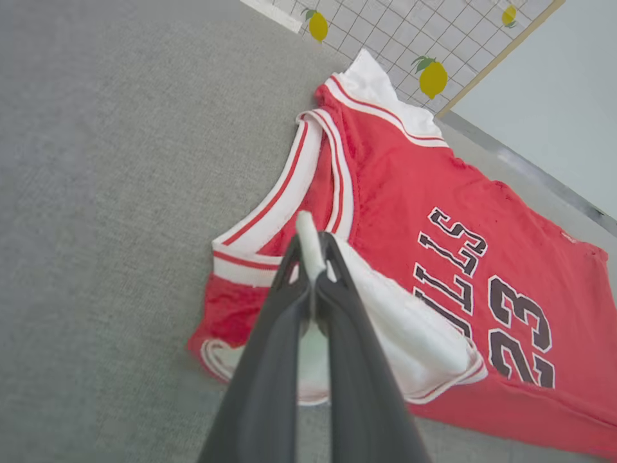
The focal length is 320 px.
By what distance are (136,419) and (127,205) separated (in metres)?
0.111

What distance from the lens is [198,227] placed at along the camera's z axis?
0.189 m

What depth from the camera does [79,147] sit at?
0.177 meters

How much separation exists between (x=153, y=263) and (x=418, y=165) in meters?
0.253

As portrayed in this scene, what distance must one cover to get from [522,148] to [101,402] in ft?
4.743

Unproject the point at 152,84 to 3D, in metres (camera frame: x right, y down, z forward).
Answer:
(-0.114, -0.107, 0.218)

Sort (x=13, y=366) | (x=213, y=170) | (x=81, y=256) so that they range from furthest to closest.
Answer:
(x=213, y=170), (x=81, y=256), (x=13, y=366)

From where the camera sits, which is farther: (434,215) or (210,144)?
(434,215)

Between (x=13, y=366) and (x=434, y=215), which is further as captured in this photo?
(x=434, y=215)

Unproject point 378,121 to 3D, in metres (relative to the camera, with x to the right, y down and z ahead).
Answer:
(0.068, -0.106, 0.298)

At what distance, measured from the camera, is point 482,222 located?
32.2 centimetres

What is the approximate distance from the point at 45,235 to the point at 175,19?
0.218m

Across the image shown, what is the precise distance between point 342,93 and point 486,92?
3.235 feet

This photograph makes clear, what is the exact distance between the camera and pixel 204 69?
24.7 cm

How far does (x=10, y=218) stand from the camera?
14.9cm

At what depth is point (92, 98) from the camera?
0.194 metres

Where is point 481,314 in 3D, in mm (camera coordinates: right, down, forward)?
(142, 68, 260)

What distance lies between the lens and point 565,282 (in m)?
0.342

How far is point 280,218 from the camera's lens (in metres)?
0.213

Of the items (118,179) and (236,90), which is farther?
(236,90)

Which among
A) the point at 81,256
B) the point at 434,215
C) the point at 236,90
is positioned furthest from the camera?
the point at 434,215

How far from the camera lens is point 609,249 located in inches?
19.13

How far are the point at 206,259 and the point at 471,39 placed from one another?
88.3cm
